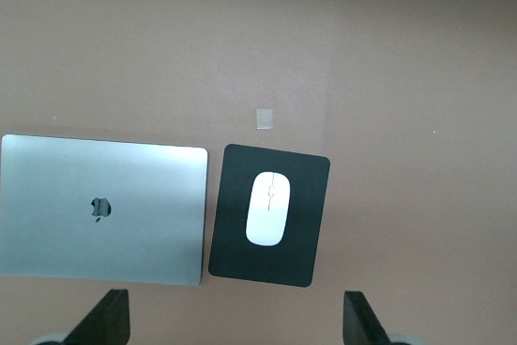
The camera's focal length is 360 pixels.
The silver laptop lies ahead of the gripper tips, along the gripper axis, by 37.3 cm.
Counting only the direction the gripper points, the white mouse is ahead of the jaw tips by 39.6 cm.
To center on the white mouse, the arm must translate right.
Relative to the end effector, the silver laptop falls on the left.
